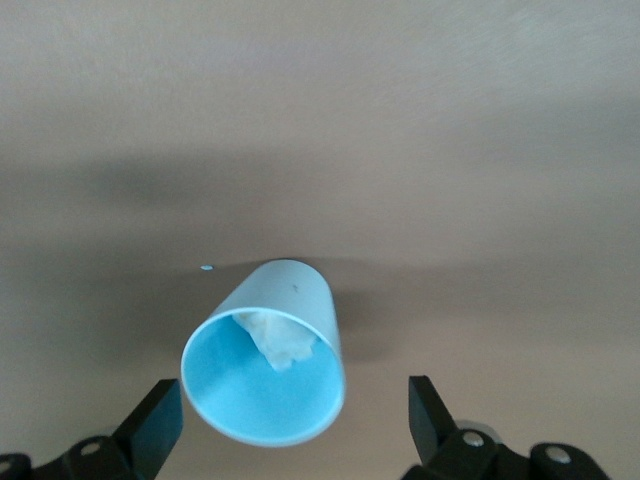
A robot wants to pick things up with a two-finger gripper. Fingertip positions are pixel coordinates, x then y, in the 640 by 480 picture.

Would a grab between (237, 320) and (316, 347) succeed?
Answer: No

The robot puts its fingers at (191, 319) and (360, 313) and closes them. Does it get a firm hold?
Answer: Yes

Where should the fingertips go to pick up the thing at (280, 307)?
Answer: [[206, 296], [357, 341]]

